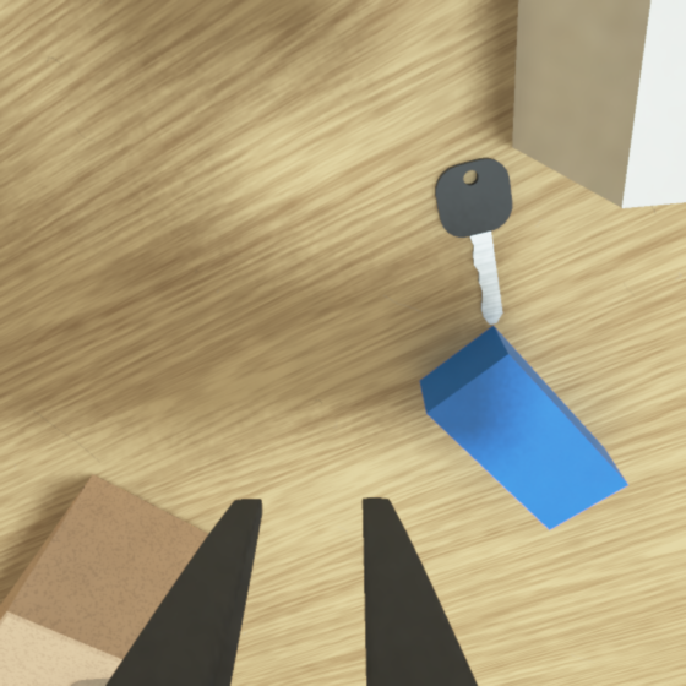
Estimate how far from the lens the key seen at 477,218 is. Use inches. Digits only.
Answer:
6.0
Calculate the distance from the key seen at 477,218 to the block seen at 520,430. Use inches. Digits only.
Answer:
2.6
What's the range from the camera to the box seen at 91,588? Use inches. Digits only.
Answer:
6.7
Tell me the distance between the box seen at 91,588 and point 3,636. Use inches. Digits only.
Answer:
1.0
